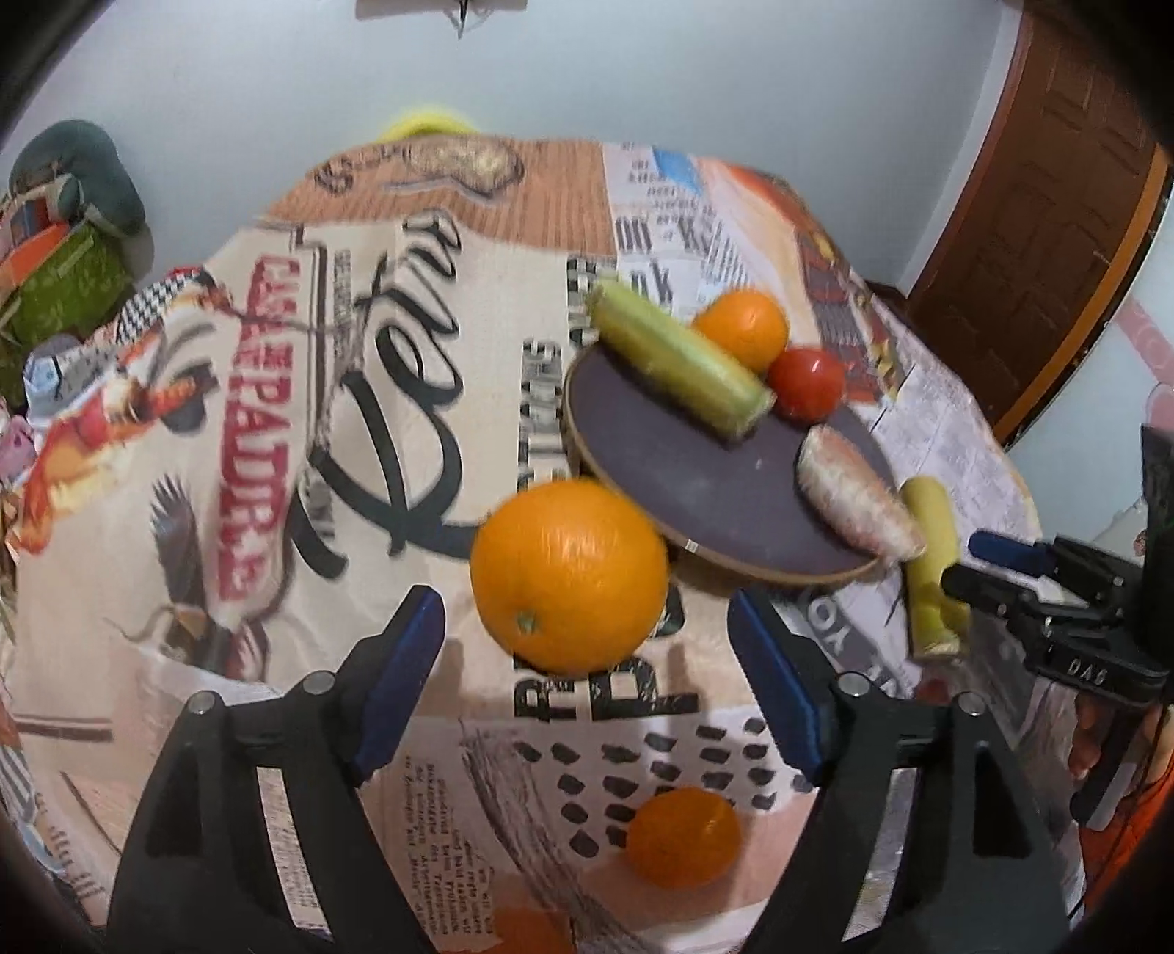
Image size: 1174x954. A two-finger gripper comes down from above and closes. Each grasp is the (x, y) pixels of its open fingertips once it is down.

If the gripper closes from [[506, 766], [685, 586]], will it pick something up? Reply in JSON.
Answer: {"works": false, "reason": "slips"}

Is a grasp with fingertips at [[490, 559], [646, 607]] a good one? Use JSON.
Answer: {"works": false, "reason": "too_narrow"}

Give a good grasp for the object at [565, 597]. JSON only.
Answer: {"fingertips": [[446, 554], [690, 614]]}

